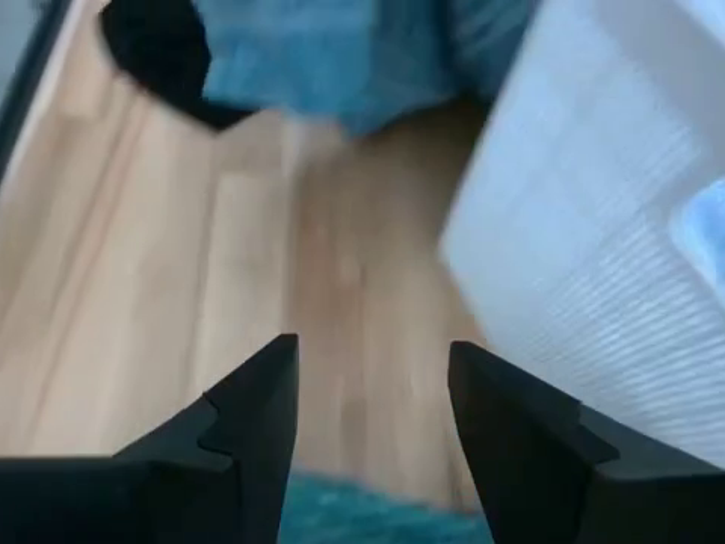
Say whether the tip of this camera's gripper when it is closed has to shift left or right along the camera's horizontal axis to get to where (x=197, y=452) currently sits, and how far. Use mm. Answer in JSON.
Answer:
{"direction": "left", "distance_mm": 23}

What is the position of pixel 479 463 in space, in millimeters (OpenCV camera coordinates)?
(22, 36, 92)

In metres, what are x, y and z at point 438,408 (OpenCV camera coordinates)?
(0.046, 0.084, 0.302)

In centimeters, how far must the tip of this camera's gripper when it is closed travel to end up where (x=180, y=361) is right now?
20.7

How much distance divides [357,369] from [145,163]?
0.21 meters

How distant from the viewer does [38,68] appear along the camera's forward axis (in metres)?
0.36

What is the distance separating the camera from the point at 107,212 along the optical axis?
1.034ft

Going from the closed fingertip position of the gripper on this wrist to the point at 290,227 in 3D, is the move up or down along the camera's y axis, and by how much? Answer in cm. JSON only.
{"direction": "up", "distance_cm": 5.0}

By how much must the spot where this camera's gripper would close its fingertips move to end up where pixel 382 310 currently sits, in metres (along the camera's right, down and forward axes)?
(0.009, 0.006, 0.215)

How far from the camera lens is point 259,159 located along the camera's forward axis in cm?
36.1

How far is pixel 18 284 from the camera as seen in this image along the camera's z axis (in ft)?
0.92

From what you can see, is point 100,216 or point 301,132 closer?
point 100,216

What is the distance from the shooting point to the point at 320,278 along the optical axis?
32.6 centimetres

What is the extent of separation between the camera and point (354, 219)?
13.93 inches

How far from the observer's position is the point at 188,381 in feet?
0.91

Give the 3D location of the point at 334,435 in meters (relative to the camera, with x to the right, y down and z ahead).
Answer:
(-0.017, 0.095, 0.281)

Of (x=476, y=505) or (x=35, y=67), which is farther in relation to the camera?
(x=35, y=67)

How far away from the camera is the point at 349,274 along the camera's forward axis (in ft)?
1.09

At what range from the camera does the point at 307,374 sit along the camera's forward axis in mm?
294

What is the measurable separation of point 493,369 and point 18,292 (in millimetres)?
297

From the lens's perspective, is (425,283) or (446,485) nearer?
(446,485)

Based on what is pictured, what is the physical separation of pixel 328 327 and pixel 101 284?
14.3 centimetres

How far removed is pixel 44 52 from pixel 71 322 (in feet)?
0.77

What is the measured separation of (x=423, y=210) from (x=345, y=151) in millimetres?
77

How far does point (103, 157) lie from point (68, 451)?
19.8 cm
